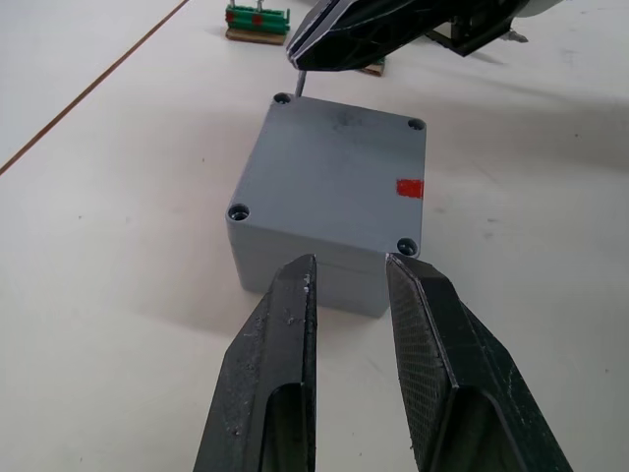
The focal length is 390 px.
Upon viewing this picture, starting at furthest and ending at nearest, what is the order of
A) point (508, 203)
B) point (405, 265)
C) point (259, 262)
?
point (508, 203), point (259, 262), point (405, 265)

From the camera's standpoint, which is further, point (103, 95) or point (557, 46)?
point (557, 46)

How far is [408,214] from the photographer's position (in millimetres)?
145

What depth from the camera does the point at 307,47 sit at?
14.8 cm

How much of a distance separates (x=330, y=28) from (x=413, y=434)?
0.133m

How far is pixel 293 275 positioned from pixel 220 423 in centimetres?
3.3

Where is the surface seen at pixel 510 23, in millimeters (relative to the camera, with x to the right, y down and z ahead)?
(84, -90, 161)

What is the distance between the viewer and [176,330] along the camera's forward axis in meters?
0.166

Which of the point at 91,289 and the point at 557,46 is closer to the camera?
the point at 91,289

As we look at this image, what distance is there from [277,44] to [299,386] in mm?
283

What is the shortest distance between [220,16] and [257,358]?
31.3 centimetres

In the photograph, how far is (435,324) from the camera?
67 mm

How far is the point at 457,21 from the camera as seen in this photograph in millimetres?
158

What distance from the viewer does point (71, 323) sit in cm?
16.4

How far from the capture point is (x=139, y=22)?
28.9 centimetres

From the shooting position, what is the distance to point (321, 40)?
0.144 metres

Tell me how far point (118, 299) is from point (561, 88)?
33.3cm

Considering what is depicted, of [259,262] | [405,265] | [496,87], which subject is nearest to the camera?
[405,265]

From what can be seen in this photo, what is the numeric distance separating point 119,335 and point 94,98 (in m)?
0.162

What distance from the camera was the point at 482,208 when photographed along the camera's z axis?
0.218 metres

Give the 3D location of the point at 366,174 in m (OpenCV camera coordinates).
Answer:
(0.021, -0.024, 0.154)

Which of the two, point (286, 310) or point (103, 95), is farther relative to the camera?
point (103, 95)

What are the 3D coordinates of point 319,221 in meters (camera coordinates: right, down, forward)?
(0.002, -0.005, 0.140)
